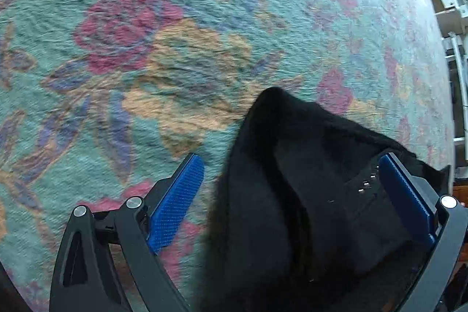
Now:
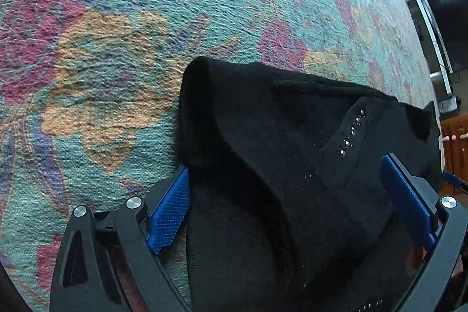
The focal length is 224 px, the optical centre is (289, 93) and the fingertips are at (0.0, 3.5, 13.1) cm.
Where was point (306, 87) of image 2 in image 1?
[346, 131]
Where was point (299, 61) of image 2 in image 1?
[344, 107]
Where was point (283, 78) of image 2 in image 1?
[331, 120]
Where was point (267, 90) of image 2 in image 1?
[318, 127]
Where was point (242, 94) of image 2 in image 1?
[301, 127]
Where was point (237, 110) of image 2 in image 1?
[295, 138]
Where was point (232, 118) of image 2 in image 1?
[286, 143]
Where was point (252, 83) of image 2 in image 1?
[308, 119]
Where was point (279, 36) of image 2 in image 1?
[334, 82]
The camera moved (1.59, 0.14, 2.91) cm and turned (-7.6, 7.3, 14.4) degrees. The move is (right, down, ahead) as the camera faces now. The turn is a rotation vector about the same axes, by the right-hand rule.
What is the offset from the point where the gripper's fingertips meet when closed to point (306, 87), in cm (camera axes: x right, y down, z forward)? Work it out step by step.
Match in image 1: (346, 131)
Lens distortion: too large to triangulate
Depth by eye ≈ 17.0 cm
Right of the camera = (x - centre x) · depth / focal length = (306 - 289) · 17.0 / 224 = 1.3 cm
Down from the camera = (y - centre y) · depth / focal length = (87 - 93) · 17.0 / 224 = -0.5 cm
Offset = (right, down, depth) - fingertips = (1.3, -0.5, 17.0) - (0.0, 3.5, 13.1) = (1.3, -4.0, 3.9) cm
Between the fingers? no
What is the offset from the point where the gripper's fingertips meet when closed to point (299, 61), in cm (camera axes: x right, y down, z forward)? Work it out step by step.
Match in image 1: (344, 107)
Lens distortion: too large to triangulate
Depth by eye ≈ 18.5 cm
Right of the camera = (x - centre x) · depth / focal length = (299 - 289) · 18.5 / 224 = 0.8 cm
Down from the camera = (y - centre y) · depth / focal length = (61 - 93) · 18.5 / 224 = -2.6 cm
Offset = (right, down, depth) - fingertips = (0.8, -2.6, 18.5) - (0.0, 3.5, 13.1) = (0.8, -6.1, 5.4) cm
Between the fingers? no
